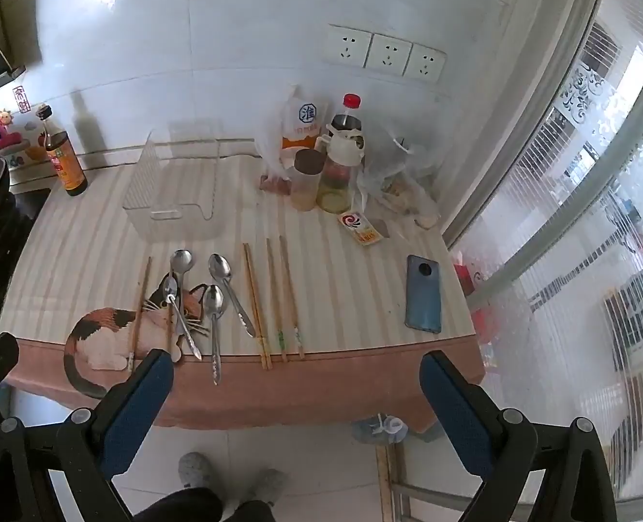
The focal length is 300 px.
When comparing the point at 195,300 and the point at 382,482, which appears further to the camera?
the point at 382,482

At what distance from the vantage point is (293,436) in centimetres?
94.3

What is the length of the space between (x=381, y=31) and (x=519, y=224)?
1.458 feet

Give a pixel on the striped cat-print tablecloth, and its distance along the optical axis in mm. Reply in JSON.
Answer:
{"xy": [336, 278], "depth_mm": 493}

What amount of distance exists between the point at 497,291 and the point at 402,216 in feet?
0.880

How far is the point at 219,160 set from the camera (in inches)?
23.70

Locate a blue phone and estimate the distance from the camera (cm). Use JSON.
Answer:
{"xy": [424, 293], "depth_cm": 50.3}

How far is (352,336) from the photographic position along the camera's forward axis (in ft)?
1.449

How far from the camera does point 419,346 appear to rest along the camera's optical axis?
452 millimetres

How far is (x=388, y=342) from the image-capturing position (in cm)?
44.6

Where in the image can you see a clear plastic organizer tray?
(173, 185)

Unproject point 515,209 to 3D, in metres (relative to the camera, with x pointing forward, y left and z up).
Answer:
(0.488, -0.385, 0.103)

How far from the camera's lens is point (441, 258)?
1.849 ft

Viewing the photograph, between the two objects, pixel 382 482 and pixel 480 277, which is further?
pixel 382 482

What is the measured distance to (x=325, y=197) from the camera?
0.562 metres

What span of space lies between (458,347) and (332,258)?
0.275 metres

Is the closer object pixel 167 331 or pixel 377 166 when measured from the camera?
pixel 167 331

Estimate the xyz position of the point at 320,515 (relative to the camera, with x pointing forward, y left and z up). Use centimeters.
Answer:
(78.3, -1.8, -92.8)

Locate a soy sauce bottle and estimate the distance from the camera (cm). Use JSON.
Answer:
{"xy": [64, 157], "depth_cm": 40.4}

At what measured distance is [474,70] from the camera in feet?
1.520

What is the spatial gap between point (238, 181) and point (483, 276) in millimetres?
568
